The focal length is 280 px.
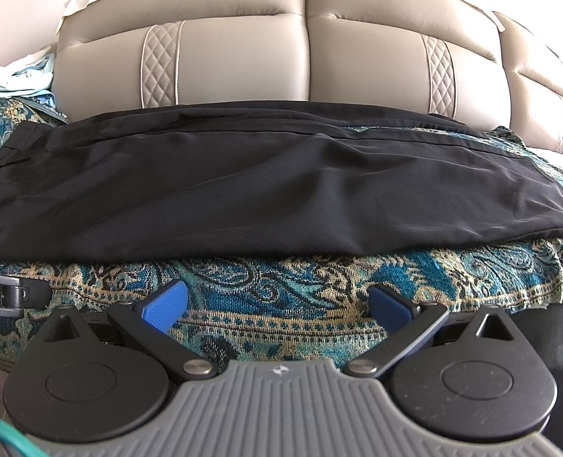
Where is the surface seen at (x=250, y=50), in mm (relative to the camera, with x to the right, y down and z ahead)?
(-66, -382, 521)

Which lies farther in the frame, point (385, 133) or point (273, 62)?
point (273, 62)

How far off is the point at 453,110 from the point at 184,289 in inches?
28.95

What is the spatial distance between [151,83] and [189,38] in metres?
0.130

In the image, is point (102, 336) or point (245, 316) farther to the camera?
point (245, 316)

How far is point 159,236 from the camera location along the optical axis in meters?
0.159

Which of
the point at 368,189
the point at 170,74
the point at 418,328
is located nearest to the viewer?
the point at 418,328

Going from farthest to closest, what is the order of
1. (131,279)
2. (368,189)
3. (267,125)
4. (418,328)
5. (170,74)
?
(170,74) > (267,125) > (368,189) > (131,279) > (418,328)

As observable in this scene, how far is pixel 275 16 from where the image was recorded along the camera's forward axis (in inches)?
20.64

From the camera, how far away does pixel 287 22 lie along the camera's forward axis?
0.524m

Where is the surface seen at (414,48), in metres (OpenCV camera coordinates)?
(0.327, -0.434, 0.529)

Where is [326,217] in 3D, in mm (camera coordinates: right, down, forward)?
(27, -7, 172)

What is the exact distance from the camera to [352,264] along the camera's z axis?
0.156 meters

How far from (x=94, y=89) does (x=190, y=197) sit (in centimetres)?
58.3

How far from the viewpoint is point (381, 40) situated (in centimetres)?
52.9

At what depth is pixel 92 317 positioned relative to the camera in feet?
0.259

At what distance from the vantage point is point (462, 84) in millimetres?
553

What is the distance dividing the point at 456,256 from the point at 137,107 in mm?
637

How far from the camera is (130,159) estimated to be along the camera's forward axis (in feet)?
0.768

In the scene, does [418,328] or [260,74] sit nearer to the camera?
[418,328]

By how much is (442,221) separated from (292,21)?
59.6 centimetres

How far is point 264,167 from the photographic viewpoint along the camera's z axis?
21.4 centimetres

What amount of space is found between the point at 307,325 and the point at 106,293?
0.111 m
